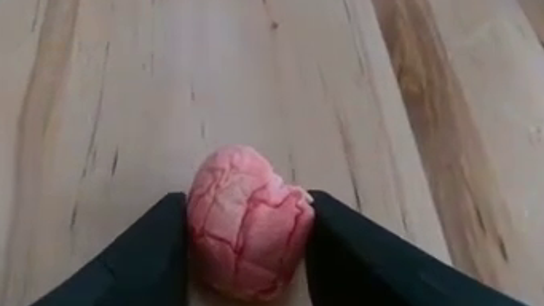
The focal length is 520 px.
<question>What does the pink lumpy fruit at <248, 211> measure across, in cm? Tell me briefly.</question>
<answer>The width of the pink lumpy fruit at <248, 211> is 2.3 cm.</answer>
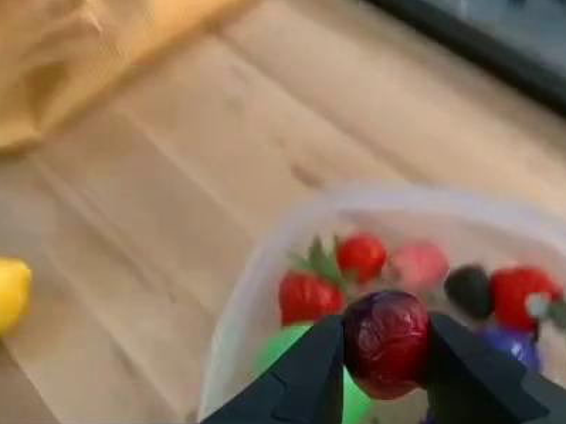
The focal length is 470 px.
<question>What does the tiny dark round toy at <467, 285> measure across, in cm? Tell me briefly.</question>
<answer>The width of the tiny dark round toy at <467, 285> is 2.0 cm.</answer>
